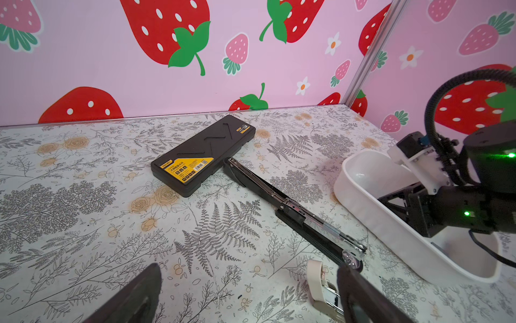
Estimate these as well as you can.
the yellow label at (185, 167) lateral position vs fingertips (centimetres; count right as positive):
-11.5
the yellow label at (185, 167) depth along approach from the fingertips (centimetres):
23.6
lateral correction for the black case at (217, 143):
left
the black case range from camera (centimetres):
39.5
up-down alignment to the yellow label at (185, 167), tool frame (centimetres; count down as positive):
5.8
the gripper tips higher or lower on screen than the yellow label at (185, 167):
lower
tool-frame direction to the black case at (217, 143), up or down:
down
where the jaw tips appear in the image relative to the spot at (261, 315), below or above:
above
